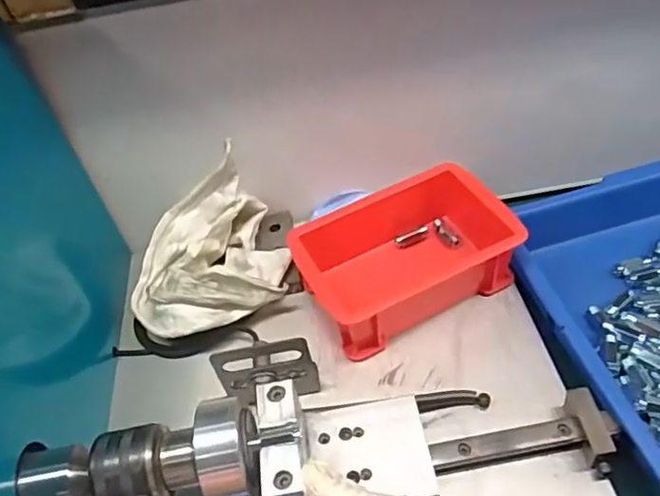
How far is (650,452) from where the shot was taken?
32.0 centimetres

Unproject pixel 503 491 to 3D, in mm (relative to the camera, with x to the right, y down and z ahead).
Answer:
(100, 140, 335)

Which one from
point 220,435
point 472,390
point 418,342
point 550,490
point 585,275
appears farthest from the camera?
point 585,275

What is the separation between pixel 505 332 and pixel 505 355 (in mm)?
19

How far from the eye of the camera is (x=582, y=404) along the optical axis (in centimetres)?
34.6

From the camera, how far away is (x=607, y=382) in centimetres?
35.4

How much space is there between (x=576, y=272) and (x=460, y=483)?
0.207 meters

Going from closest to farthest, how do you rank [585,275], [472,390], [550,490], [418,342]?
1. [550,490]
2. [472,390]
3. [418,342]
4. [585,275]

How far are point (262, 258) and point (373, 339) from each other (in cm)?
11.5

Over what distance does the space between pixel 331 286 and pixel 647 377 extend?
0.212 meters

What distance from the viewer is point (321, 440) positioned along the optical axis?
1.110ft

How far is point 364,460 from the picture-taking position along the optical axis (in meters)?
0.327

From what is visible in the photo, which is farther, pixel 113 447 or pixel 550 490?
pixel 550 490

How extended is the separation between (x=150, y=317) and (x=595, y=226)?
364 millimetres

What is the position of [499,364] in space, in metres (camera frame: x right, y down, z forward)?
(0.114, 0.079, 0.393)

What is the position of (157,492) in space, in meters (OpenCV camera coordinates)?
(-0.085, 0.121, 0.289)

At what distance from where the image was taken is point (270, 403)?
315 millimetres

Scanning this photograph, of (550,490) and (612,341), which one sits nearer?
(550,490)

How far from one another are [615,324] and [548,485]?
0.136 meters

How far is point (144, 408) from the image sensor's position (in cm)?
39.8

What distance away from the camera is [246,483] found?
0.283 meters

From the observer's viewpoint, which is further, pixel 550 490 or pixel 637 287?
pixel 637 287

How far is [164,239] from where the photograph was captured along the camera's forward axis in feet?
1.516
